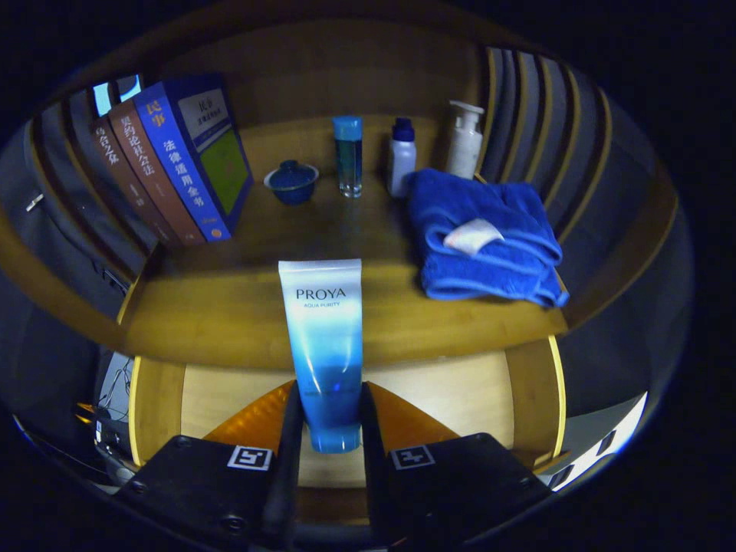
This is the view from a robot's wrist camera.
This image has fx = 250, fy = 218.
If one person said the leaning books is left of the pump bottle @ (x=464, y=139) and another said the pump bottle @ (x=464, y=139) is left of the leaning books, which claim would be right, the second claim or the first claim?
The first claim.
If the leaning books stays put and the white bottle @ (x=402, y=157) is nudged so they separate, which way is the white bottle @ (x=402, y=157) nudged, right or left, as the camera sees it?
Right.
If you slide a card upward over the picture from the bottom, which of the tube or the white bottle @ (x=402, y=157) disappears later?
The white bottle.
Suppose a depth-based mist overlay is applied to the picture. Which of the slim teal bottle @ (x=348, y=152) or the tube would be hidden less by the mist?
The tube.
